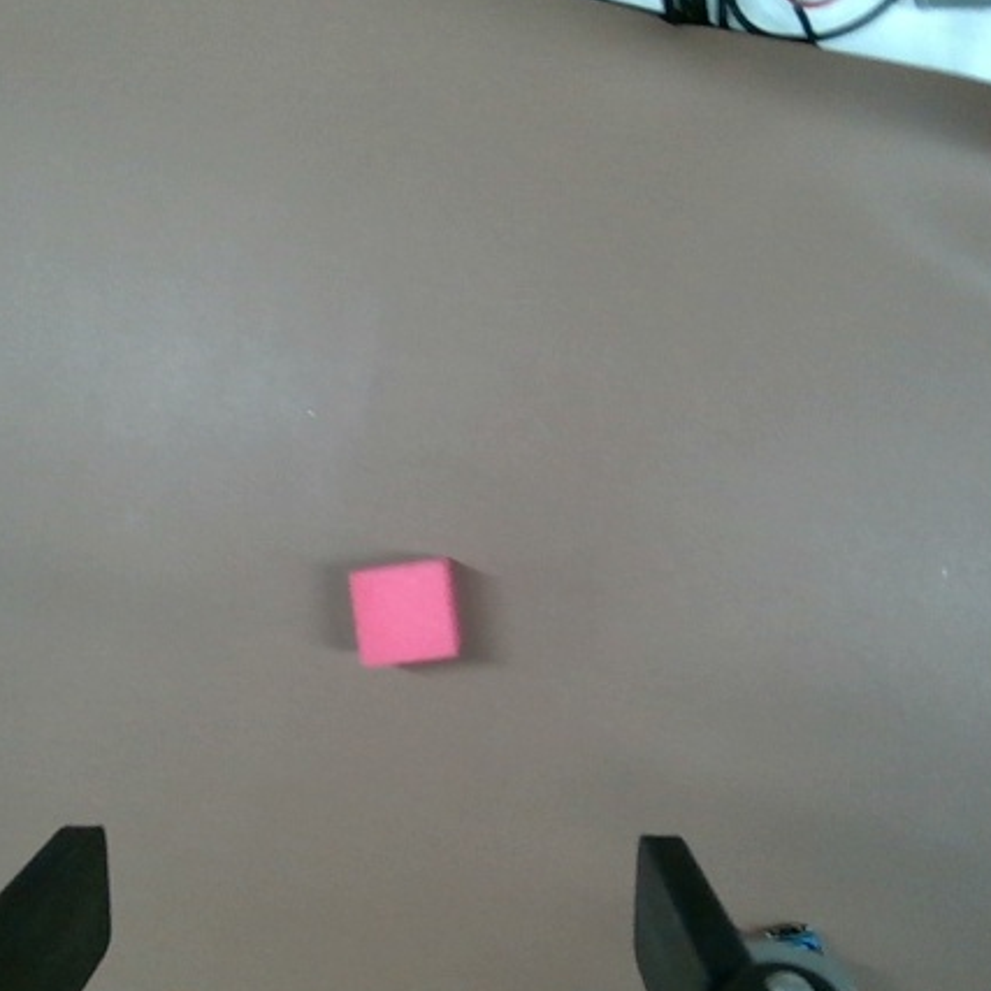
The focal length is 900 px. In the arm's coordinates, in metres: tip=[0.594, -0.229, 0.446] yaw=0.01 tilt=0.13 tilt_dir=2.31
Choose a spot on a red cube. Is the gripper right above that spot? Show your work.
Red cube: at (402, 609)
Going straight down, the gripper lands at: (474, 639)
Offset right in the picture ≈ -0.042 m
Offset up in the picture ≈ 0.025 m
Picture right, in the arm's axes = (cos(yaw), sin(yaw)) = (cos(0.01), sin(0.01)) = (1.000, 0.010)
Picture up, in the arm's axes = (-sin(yaw), cos(yaw)) = (-0.010, 1.000)
Move = offset right · picture right + offset up · picture up = -0.042 · (1.000, 0.010) + 0.025 · (-0.010, 1.000) = (-0.042, 0.025) m
Goal = tip + move = (0.594, -0.229) + (-0.042, 0.025) = (0.552, -0.204) m
Length of the move = √((-0.042)² + 0.025²) = 0.049 m
Lined up (within 0.02 m)? 0.049 ≥ 0.02, so no
